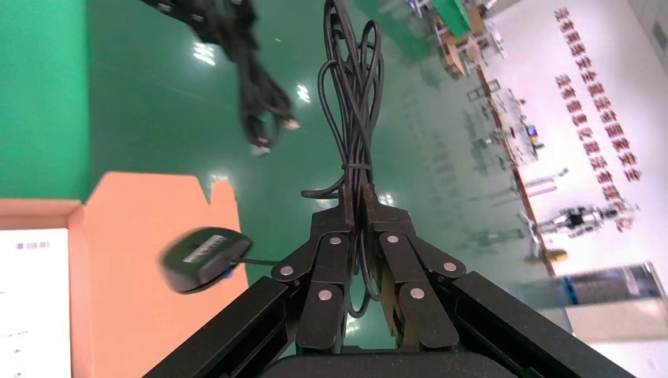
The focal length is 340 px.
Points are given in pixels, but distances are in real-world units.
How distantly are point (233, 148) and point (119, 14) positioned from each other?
30.6 centimetres

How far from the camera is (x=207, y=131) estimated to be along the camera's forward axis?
685mm

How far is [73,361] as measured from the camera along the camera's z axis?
415 mm

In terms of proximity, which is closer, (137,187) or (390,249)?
(390,249)

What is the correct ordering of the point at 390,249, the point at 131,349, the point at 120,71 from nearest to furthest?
the point at 390,249 < the point at 131,349 < the point at 120,71

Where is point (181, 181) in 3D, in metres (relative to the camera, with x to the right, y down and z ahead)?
(-0.250, -0.018, 0.554)

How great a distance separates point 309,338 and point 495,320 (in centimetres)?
4.5

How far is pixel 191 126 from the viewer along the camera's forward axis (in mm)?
659

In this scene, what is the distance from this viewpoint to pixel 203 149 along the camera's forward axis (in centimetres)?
66.4

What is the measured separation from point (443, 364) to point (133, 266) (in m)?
0.492

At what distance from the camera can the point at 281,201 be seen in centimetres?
78.1

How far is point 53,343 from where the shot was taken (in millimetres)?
403

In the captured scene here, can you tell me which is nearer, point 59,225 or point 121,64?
point 59,225

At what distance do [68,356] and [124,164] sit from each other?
270 mm

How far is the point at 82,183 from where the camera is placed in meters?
0.470

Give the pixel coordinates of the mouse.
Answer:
[200, 258]

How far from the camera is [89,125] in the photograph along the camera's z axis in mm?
507

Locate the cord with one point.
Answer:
[349, 94]

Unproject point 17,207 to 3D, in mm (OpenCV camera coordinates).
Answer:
(-381, 18, 407)
